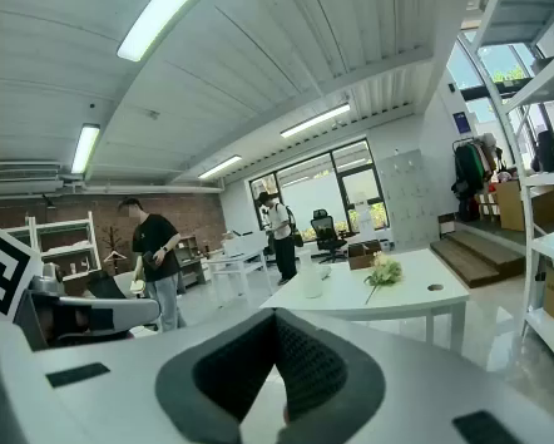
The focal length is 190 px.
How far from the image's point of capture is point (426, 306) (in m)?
0.476

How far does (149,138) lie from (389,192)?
4.289 meters

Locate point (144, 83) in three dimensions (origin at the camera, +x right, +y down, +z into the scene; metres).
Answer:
(-1.390, -1.451, 1.464)

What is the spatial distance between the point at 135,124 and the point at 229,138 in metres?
1.522

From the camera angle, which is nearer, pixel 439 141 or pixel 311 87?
pixel 311 87

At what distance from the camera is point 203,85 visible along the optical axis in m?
1.837

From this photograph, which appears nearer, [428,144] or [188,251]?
[428,144]

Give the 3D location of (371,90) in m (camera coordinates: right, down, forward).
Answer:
(1.597, -2.194, 2.599)

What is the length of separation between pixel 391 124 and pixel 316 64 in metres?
2.527

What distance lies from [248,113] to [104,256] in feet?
11.955

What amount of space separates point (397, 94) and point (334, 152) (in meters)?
1.930

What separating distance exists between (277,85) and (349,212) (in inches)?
123.81

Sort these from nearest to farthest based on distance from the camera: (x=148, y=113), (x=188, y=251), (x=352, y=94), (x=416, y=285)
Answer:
(x=416, y=285) < (x=148, y=113) < (x=352, y=94) < (x=188, y=251)

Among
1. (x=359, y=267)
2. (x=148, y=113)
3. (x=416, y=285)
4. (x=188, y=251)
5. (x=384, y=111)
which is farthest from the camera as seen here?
(x=188, y=251)

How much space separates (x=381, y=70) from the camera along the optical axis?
6.030 ft

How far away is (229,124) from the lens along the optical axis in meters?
2.866

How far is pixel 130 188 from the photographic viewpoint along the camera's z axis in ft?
10.265

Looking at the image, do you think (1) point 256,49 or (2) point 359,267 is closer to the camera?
(2) point 359,267

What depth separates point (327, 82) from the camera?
220.1cm

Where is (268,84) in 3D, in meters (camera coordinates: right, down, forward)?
(-0.102, -1.767, 2.109)

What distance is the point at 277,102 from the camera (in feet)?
8.344

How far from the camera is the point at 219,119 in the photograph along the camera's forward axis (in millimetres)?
2635

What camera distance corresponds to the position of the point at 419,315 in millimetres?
494
